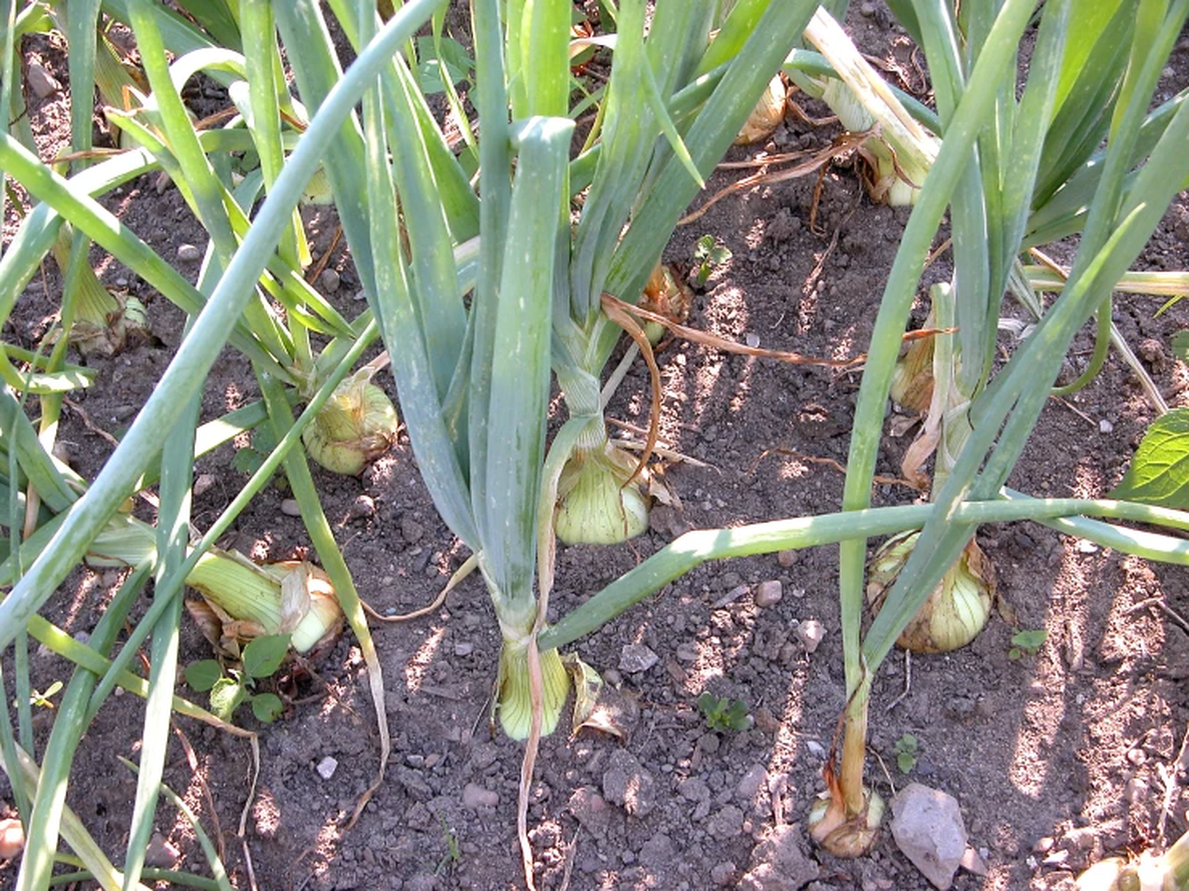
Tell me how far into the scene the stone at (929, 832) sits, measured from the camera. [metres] 0.791
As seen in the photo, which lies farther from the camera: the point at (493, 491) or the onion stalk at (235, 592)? onion stalk at (235, 592)
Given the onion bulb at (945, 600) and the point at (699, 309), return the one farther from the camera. point at (699, 309)
